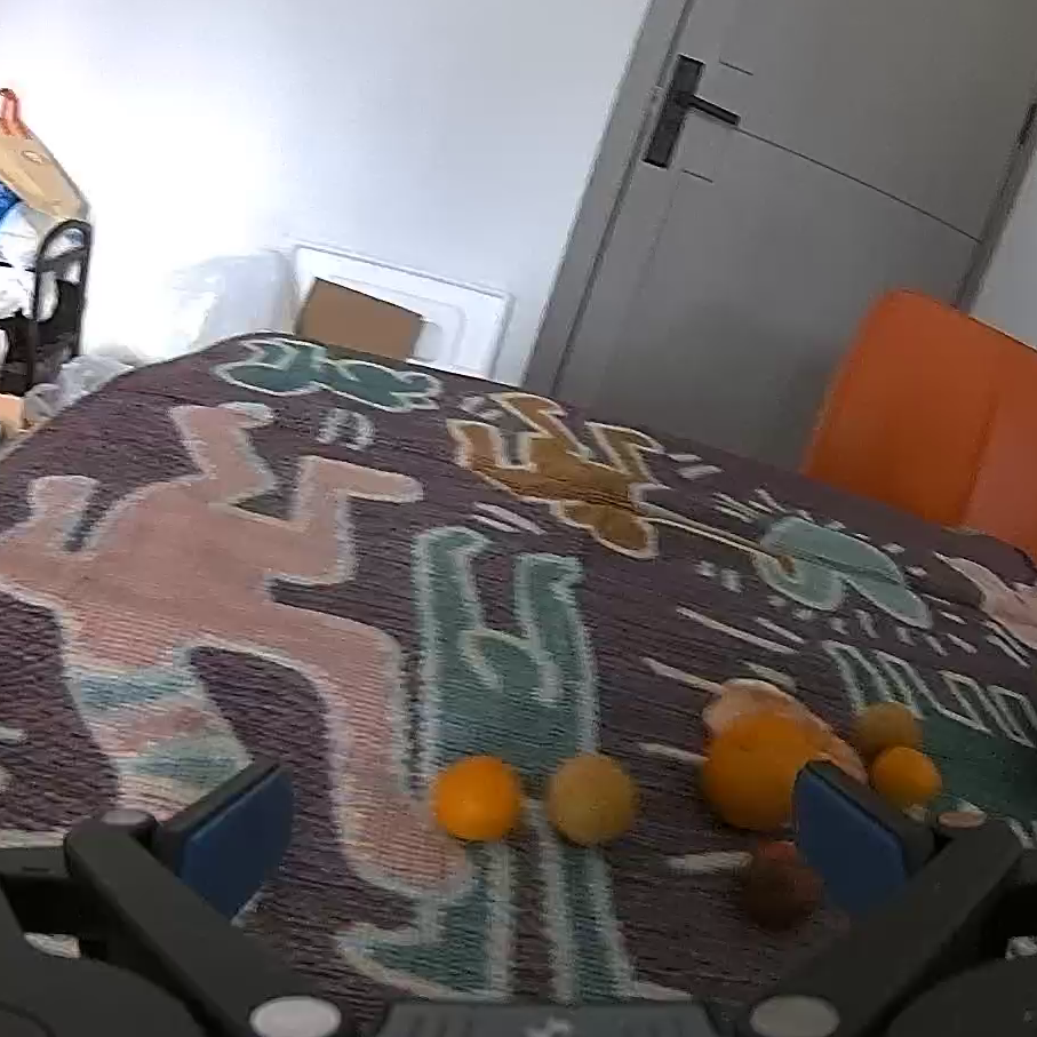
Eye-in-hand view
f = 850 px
Q: Give your best guess for how wide the small orange near (x=477, y=794) is. In centimeters, please. Tell me briefly.
A: Around 2.4 cm across.
Q: How far away from the viewer does the small orange near (x=477, y=794) sit? In centimeters, please. Tell me briefly.
A: Roughly 22.6 cm from the viewpoint.
Q: Which of the patterned cloth near (x=363, y=572) and the large orange near (x=750, y=767) is at the front, depth-wise? Tell me briefly.
A: the large orange
